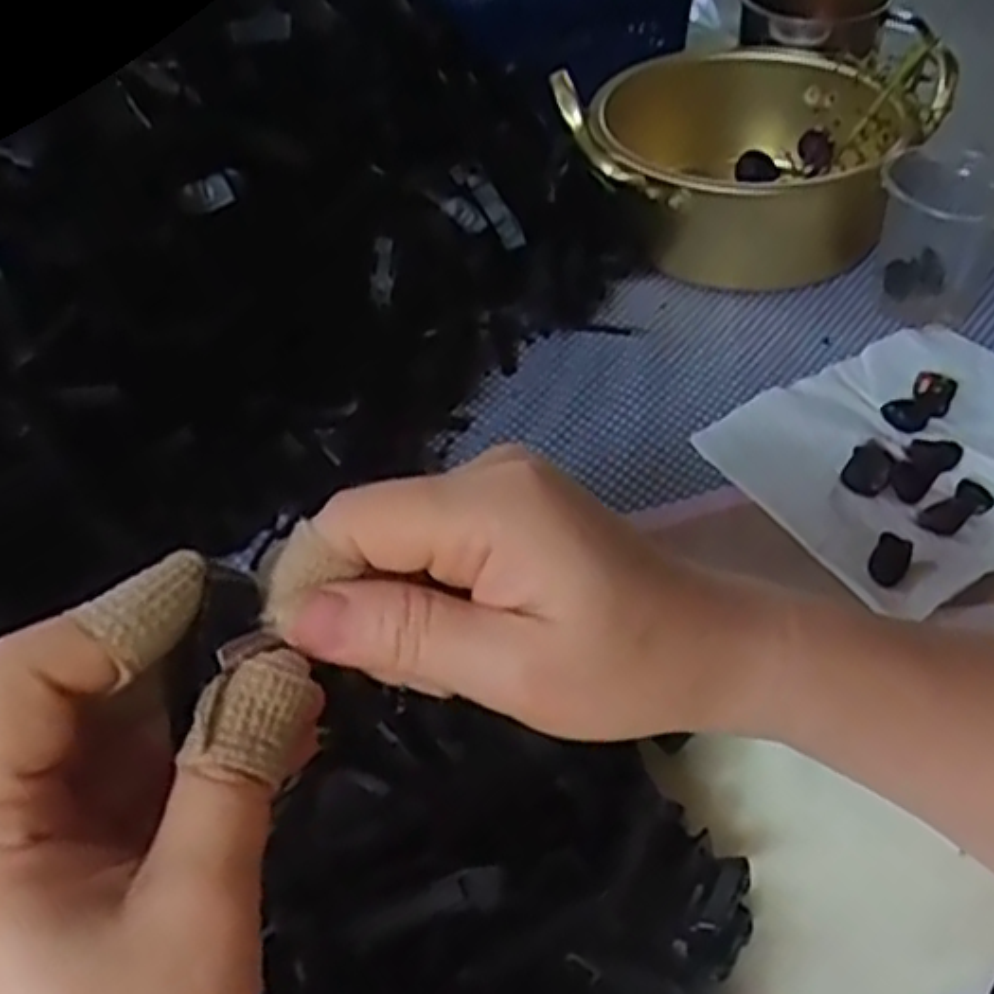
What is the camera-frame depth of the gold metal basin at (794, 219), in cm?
57.6
